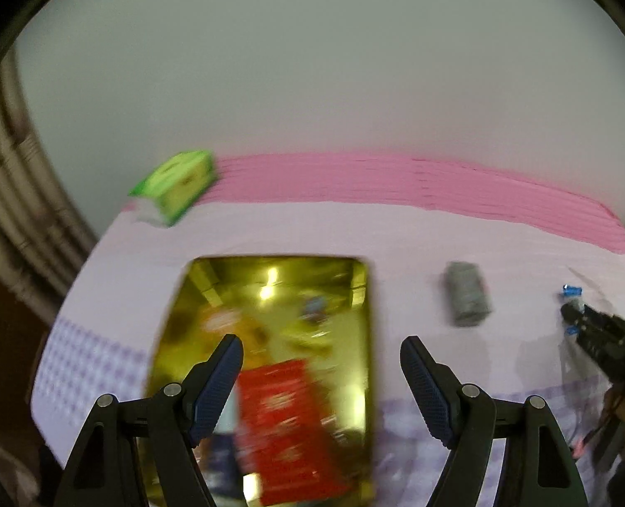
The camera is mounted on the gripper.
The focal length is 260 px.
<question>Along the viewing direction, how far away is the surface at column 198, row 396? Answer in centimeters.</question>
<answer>6.6</answer>
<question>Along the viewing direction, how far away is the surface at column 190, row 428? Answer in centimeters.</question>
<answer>5.6</answer>
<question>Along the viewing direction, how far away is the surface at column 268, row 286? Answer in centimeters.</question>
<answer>26.1</answer>
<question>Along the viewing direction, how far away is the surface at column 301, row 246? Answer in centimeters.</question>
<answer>29.7</answer>
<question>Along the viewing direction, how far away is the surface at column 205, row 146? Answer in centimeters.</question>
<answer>46.4</answer>
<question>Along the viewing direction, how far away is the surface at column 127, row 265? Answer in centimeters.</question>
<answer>31.0</answer>
